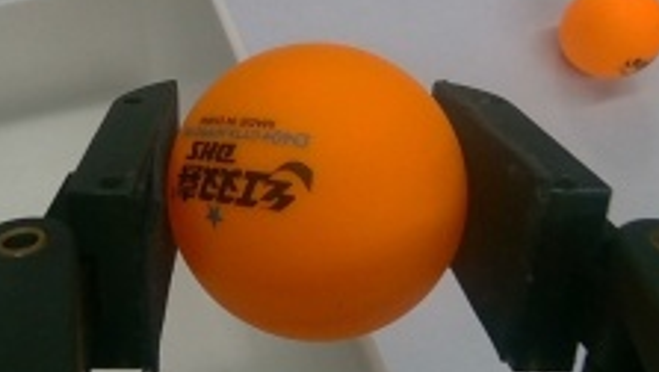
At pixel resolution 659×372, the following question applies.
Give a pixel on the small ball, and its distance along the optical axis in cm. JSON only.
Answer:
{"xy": [613, 28], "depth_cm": 27.0}

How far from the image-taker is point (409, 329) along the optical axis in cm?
23.4

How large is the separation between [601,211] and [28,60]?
0.184 m

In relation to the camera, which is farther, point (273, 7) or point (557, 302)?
point (273, 7)

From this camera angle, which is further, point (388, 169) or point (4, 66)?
point (4, 66)

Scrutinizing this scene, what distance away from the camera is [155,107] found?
95mm

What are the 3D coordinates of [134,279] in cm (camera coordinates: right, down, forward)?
(-2.4, 1.1, 7.7)

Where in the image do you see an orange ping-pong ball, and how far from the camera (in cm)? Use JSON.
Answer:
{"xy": [317, 187], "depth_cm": 8.1}

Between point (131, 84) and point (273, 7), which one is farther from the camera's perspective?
point (273, 7)

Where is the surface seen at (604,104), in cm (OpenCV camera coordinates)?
(11.7, -3.6, 29.4)

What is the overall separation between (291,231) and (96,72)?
16.5 centimetres

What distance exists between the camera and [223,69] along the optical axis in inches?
6.21

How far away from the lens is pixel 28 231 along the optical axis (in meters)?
0.071

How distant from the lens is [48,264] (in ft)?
0.217

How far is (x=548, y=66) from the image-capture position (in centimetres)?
29.5

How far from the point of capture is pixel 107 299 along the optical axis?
78 mm

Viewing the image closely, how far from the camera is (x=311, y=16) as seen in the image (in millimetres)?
275

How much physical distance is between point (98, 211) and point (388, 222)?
3.6cm

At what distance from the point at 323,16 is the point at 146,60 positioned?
89 millimetres
